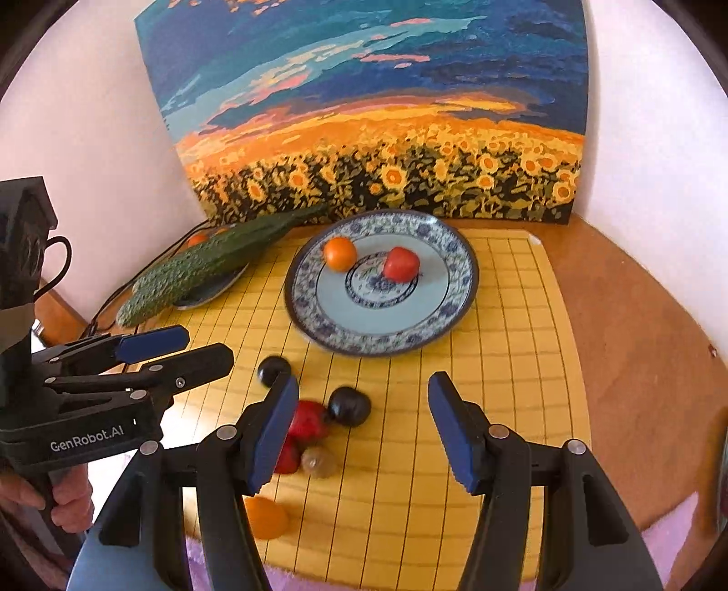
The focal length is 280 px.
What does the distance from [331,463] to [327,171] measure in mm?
281

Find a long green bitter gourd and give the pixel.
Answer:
(205, 264)

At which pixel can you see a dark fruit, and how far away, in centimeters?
[349, 406], 17.4 centimeters

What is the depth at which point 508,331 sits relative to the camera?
0.676 feet

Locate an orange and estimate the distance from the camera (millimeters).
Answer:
(266, 518), 129 millimeters

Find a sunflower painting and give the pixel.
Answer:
(387,114)

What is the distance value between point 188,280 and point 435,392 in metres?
0.276

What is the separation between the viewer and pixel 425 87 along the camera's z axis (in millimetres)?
198

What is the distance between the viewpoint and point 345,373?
0.699ft

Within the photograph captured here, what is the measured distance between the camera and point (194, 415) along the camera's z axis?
0.209 meters

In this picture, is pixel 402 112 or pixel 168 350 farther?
pixel 402 112

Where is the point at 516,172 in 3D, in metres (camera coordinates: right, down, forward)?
(0.162, -0.141, 0.244)

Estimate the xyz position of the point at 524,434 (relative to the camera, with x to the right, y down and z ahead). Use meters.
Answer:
(0.111, 0.091, 0.156)

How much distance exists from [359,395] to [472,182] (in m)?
0.242

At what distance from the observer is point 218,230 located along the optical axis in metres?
0.354

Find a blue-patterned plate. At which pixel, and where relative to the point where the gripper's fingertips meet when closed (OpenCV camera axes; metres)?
[437, 328], offset (0.054, -0.019, 0.078)

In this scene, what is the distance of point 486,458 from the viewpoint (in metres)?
0.066

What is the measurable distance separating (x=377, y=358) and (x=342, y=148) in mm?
216

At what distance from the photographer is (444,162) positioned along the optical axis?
0.255 m

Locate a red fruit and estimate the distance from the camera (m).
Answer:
(401, 265), 0.232 m

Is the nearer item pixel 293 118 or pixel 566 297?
pixel 566 297

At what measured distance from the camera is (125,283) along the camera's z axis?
1.206 feet
